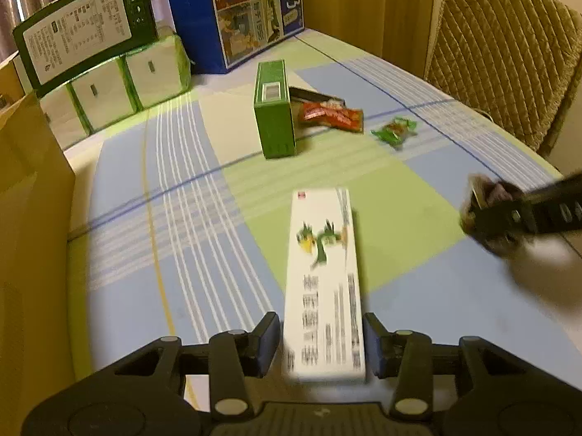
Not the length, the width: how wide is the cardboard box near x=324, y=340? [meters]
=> 0.037 m
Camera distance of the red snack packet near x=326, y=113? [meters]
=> 0.292 m
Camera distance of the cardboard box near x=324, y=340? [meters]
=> 0.136 m
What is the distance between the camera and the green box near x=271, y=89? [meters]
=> 0.246 m
